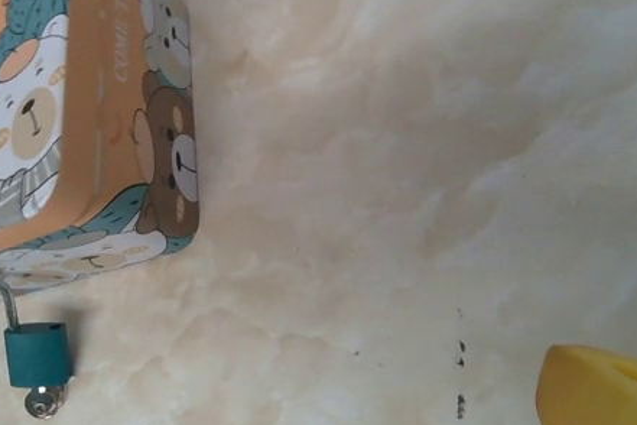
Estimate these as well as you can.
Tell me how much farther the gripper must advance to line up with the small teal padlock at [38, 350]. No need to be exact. About 10 cm.
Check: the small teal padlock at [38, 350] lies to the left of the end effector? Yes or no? Yes.
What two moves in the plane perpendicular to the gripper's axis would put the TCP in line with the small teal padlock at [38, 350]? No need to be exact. 9 cm left / 10 cm down.
